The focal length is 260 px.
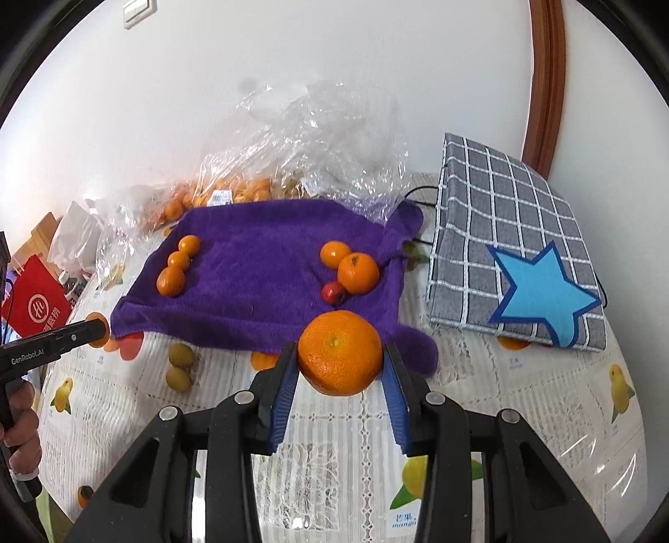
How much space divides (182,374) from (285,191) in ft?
0.977

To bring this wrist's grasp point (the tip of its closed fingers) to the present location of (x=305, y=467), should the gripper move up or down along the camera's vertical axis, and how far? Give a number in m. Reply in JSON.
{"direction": "down", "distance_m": 0.105}

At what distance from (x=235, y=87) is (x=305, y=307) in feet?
1.424

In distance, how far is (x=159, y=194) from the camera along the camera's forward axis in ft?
1.311

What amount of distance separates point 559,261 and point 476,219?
129mm

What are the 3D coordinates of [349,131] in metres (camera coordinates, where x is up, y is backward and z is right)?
(0.212, -0.311, 0.013)

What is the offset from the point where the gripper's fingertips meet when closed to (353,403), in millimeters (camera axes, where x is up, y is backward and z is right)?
(-62, -67, 10)

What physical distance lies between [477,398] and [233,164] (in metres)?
0.500

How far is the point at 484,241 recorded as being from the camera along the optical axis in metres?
0.279

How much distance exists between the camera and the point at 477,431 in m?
0.064

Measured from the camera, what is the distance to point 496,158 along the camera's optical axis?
32.2cm

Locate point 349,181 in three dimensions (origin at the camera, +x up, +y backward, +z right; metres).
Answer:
(0.139, -0.327, 0.013)

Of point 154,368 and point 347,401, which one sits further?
point 154,368

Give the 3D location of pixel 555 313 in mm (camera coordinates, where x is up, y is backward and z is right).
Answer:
(-30, -201, 229)

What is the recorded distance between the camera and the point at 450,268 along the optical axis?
25.9cm

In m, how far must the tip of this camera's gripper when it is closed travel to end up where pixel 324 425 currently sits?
0.097

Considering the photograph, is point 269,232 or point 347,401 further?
point 269,232

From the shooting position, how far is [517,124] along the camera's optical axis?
374mm

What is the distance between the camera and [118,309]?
23.8 centimetres

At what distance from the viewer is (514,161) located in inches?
12.71

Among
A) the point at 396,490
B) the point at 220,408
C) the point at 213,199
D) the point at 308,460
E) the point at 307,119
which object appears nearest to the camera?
the point at 220,408

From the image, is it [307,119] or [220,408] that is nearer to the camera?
[220,408]

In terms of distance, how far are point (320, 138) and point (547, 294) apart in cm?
36.8

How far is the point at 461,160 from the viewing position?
0.319 metres

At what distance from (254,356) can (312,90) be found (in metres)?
0.442

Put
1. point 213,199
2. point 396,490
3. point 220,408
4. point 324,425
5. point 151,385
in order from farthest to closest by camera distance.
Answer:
point 213,199 → point 151,385 → point 324,425 → point 396,490 → point 220,408

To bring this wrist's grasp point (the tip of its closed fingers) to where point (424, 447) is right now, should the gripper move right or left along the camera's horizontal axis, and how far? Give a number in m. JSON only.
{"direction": "right", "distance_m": 0.025}
